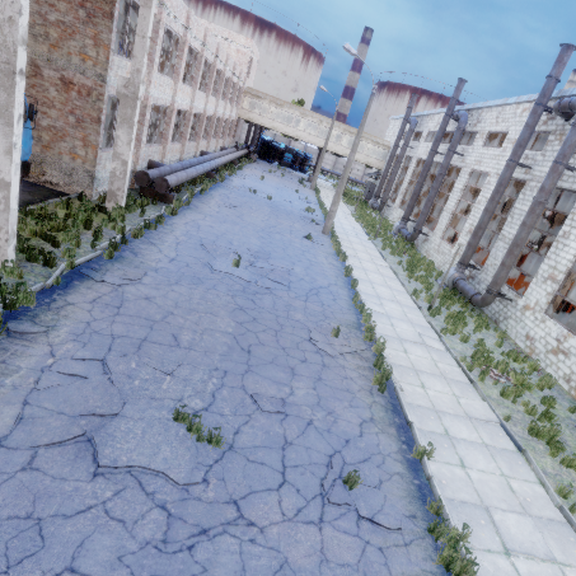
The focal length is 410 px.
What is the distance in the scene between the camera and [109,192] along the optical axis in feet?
55.2

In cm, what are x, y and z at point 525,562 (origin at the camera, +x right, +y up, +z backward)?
(406, -469, -629)

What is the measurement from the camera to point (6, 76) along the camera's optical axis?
9101mm

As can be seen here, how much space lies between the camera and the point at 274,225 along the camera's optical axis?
24.0m

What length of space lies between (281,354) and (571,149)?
15.5 metres

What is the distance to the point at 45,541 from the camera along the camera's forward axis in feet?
16.1

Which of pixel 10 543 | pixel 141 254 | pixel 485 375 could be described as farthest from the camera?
pixel 141 254

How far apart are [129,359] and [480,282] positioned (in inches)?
777

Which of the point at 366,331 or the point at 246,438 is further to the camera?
the point at 366,331

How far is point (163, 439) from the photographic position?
6772 millimetres

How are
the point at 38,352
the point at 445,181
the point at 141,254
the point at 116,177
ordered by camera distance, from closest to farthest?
the point at 38,352 < the point at 141,254 < the point at 116,177 < the point at 445,181

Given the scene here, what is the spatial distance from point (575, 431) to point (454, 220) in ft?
68.2

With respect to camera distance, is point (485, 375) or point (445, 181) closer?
point (485, 375)

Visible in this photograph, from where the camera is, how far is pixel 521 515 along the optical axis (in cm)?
729

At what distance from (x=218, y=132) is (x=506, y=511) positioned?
41.1 m

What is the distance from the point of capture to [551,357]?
50.1 ft

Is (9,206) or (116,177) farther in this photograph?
(116,177)

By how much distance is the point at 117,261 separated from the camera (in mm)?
12889

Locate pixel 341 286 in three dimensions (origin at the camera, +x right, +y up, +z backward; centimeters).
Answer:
(235, 2, -1730)

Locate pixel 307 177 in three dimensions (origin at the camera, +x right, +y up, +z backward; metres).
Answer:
(3.05, 15.77, -59.66)

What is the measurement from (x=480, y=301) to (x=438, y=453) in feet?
42.4

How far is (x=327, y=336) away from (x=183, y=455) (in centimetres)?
654

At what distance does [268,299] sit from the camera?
13.6m
